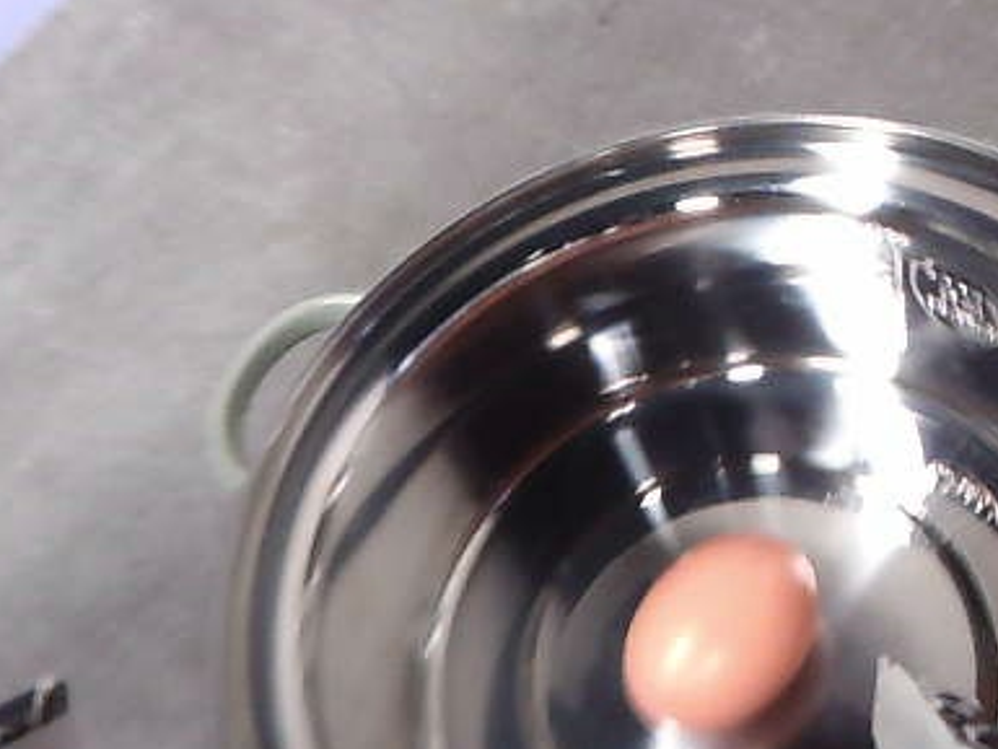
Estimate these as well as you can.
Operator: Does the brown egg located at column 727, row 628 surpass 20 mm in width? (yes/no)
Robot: yes
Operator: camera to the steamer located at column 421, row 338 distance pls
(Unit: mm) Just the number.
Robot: 319
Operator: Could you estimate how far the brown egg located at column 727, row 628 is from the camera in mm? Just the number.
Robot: 298
